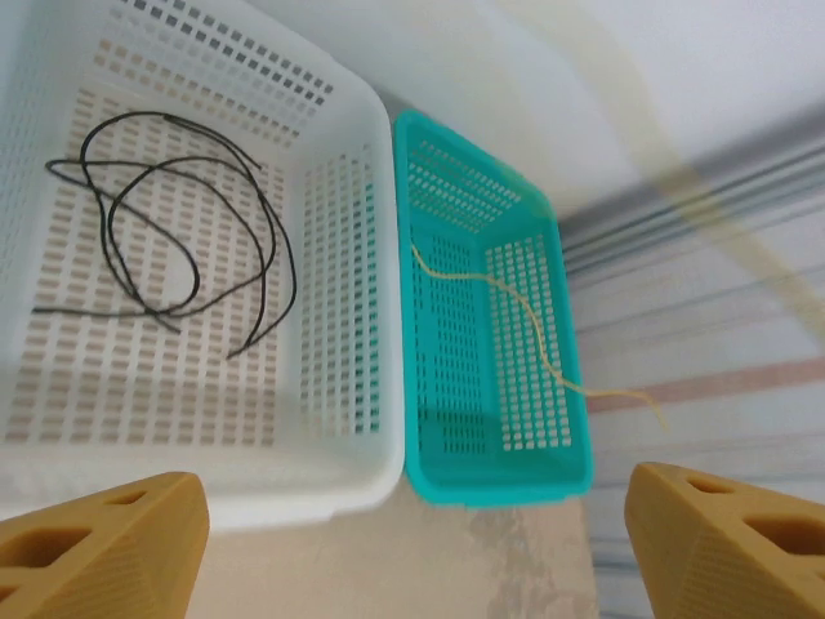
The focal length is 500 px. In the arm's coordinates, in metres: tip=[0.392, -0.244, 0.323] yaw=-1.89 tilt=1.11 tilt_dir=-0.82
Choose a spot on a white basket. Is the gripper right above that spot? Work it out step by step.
White basket: pixel (288, 428)
Going straight down, the gripper lands at: (53, 522)
Offset right in the image ~ 0.141 m
Offset up in the image ~ 0.075 m
Image right, in the arm's axes = (cos(yaw), sin(yaw)) = (cos(-1.89), sin(-1.89)) = (-0.314, -0.949)
Image up, in the arm's axes = (-sin(yaw), cos(yaw)) = (0.949, -0.314)
Move = offset right * image right + offset up * image up = 0.141 * (-0.314, -0.949) + 0.075 * (0.949, -0.314) = (0.027, -0.157) m
Goal = tip + move = (0.392, -0.244) + (0.027, -0.157) = (0.419, -0.401) m
Length of the move = sqrt(0.027**2 + (-0.157)**2) = 0.159 m
Lined up (within 0.02 m)? 0.159 >= 0.02, so no
